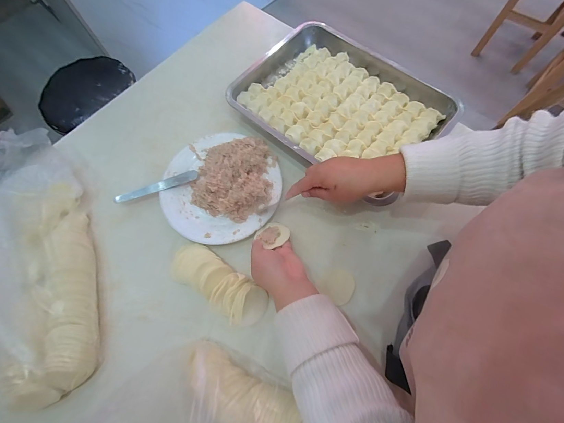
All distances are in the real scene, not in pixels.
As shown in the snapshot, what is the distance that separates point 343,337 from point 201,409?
0.20 meters

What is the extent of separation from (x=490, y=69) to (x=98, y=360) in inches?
85.74

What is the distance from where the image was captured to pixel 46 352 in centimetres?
36.4

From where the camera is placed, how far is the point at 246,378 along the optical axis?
14.60 inches

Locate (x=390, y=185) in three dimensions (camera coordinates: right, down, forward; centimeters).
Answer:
(14.6, -3.5, 34.4)

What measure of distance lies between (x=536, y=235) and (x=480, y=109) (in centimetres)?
175.2

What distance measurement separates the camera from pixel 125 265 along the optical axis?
45.4 cm

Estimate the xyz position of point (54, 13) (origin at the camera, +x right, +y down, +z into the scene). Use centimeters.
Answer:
(-155.3, -135.1, 174.2)

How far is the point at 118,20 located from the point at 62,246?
136.4cm

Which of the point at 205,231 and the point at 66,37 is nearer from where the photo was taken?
the point at 205,231

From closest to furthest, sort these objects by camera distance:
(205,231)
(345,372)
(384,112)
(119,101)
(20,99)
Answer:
1. (345,372)
2. (205,231)
3. (384,112)
4. (119,101)
5. (20,99)

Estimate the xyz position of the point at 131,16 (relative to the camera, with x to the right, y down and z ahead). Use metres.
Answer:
(-0.741, -0.960, 1.256)

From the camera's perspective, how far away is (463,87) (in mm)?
1539

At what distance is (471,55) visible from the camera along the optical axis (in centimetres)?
154.2

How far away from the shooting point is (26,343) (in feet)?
1.18

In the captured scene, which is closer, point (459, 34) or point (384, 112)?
point (384, 112)

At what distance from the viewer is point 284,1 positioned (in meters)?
1.82

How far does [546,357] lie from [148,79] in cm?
76.3

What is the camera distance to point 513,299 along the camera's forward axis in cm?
17.3

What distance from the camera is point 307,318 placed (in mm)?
292

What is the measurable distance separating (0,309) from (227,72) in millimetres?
597

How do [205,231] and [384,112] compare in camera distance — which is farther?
[384,112]

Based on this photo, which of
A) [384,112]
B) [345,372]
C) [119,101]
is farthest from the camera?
[119,101]
